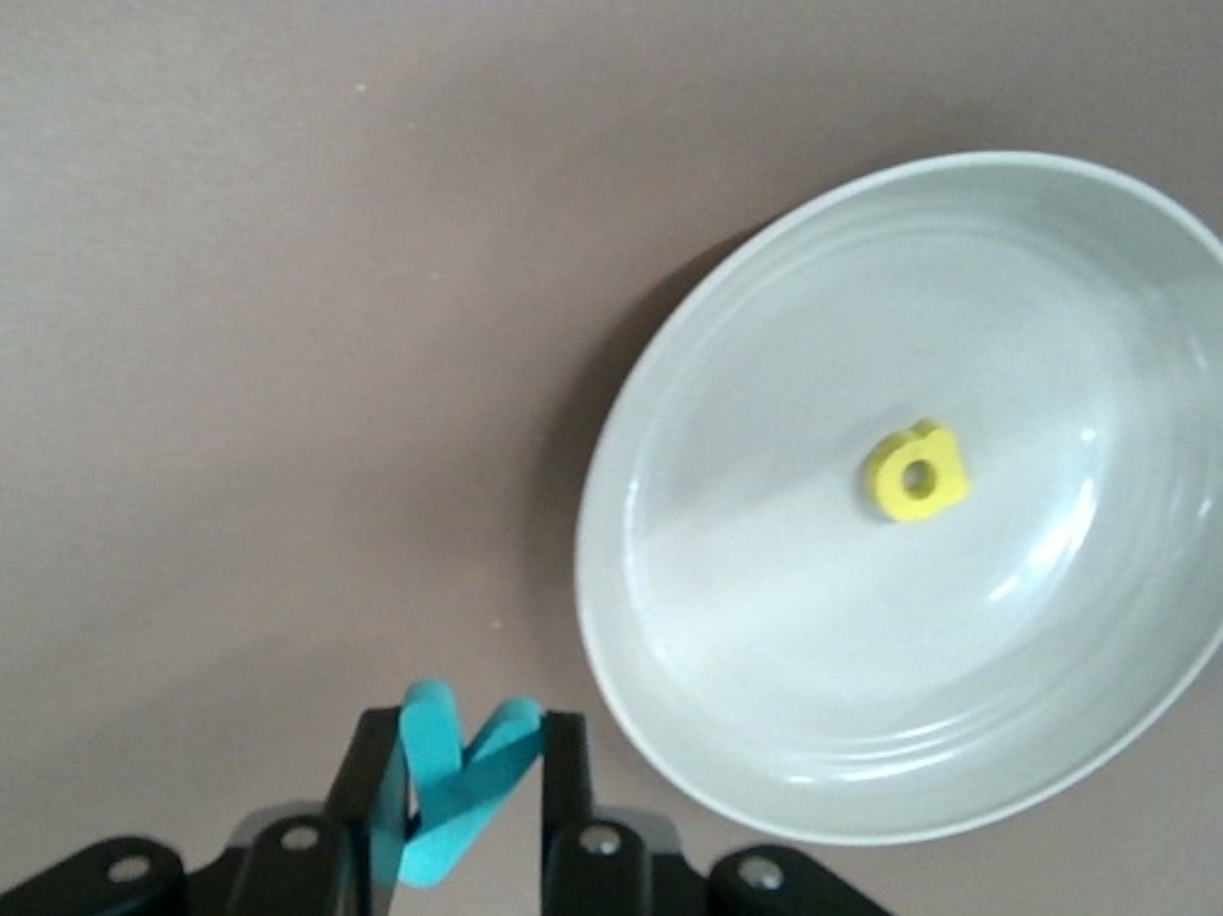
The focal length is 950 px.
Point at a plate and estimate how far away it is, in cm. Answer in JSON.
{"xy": [845, 672], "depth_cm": 28.5}
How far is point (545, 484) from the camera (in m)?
0.261
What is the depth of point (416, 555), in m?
0.264
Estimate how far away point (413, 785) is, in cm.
15.3
